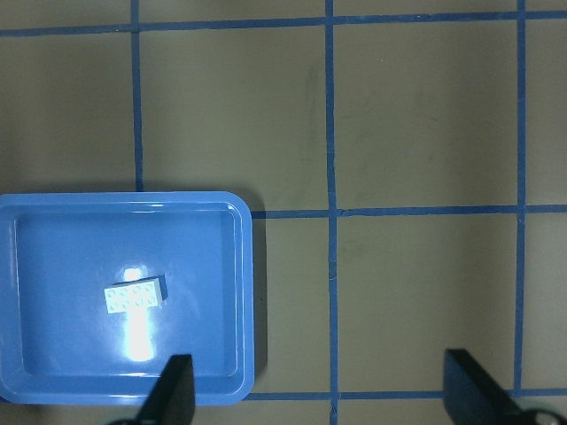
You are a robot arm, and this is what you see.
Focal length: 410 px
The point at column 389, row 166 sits 20.5 in from the camera.
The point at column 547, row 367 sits 20.9 in from the camera.
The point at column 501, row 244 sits 20.6 in from the camera.
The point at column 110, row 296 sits 20.2 in from the camera.
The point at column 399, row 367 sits 21.0 in from the camera.
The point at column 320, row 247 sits 20.7 in from the camera.
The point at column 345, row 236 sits 20.7 in from the camera.
